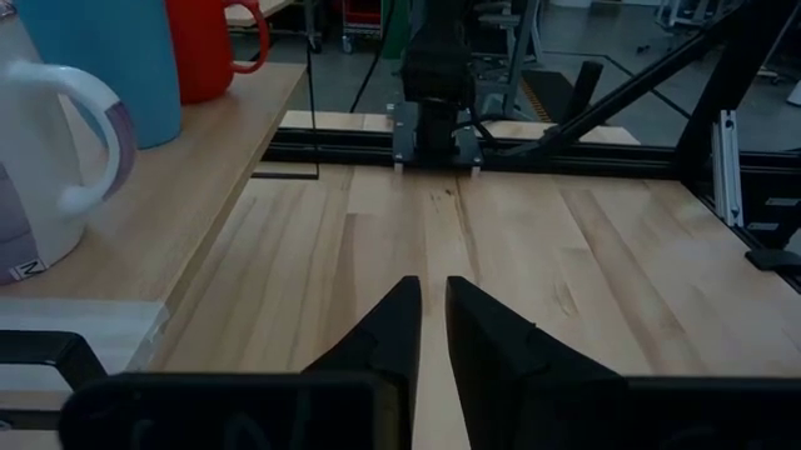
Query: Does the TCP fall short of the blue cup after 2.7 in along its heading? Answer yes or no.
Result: Yes
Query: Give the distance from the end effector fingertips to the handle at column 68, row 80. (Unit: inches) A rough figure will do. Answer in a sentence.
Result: The handle at column 68, row 80 is located 6 in from the end effector's fingertips.
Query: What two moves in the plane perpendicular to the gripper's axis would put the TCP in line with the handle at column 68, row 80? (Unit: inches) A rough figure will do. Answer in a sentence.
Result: The in-plane displacement from the gripper axis to the handle at column 68, row 80 amounts to 5 in to the left and 2 in up.
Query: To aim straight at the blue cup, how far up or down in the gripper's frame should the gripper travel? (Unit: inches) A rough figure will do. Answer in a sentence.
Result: In the end effector frame, the vertical misalignment between the approach axis and the blue cup is 3 in up.
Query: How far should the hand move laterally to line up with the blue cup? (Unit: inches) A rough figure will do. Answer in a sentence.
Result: Lining my fingers up with the blue cup takes a sideways move of 7 in to the left.
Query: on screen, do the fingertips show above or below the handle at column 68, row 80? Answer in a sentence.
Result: In the photo, the fingertips are below the handle at column 68, row 80.
